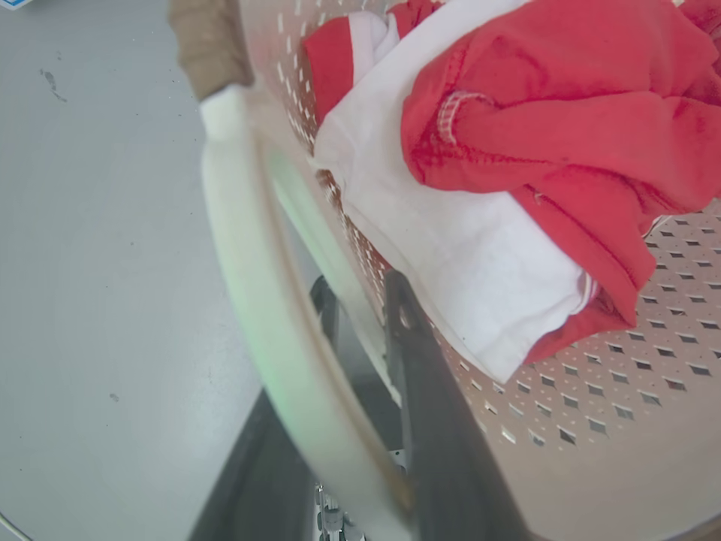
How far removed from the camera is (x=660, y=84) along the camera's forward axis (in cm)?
15.3

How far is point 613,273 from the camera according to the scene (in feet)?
0.53

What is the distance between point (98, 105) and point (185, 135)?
10.7cm

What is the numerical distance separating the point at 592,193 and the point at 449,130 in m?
0.07

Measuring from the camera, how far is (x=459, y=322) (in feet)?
0.57

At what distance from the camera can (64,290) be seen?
0.46 metres

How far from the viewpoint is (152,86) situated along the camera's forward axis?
1.427 feet

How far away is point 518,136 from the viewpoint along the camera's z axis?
0.13m

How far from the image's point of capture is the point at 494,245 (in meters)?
0.17

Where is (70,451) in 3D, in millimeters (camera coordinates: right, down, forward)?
(-372, 233, 475)

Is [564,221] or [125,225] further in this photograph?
[125,225]

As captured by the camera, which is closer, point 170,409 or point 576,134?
point 576,134

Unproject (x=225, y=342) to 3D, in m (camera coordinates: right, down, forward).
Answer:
(-0.169, 0.090, 0.473)

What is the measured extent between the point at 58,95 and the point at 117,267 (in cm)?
21.5

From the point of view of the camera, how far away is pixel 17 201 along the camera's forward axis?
44.1cm

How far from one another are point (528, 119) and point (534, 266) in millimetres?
66

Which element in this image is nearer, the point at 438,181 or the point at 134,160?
the point at 438,181
